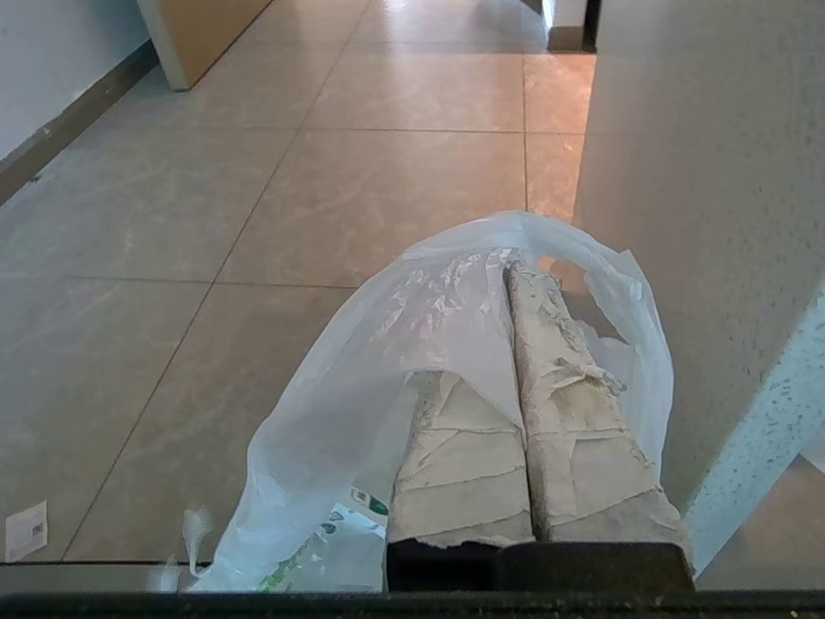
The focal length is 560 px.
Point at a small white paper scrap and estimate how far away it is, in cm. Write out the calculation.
Location: (26, 530)
Edge pixels: (4, 531), (47, 531)
Size in pixels = 47 - 4 = 43 px
Physical size ≈ 5.8 cm
Depth = focal length · physical size / size in pixels = 560 · 5.8 / 43 = 75.5 cm
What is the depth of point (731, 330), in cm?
29.2
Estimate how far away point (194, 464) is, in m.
0.805
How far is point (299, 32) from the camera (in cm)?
201.4
